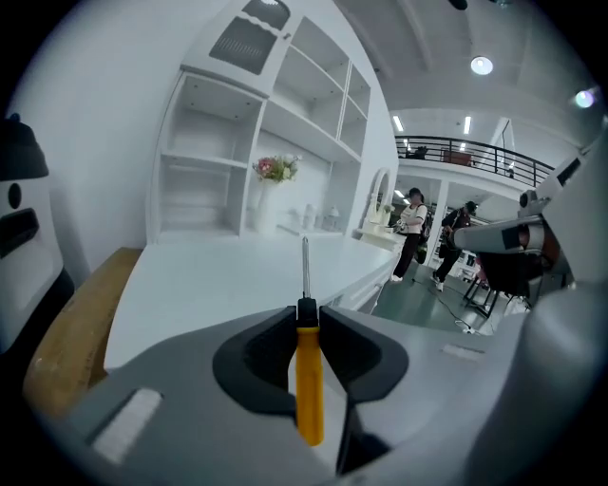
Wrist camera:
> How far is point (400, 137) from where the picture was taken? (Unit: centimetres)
About 327.6 centimetres
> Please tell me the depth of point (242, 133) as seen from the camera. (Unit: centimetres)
About 45.0 centimetres
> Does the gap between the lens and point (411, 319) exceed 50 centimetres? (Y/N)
Y
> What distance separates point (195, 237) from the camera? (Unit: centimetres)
About 37.9 centimetres
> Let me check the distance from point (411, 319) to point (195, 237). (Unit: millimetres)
About 2054 millimetres
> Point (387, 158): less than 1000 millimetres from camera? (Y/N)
N
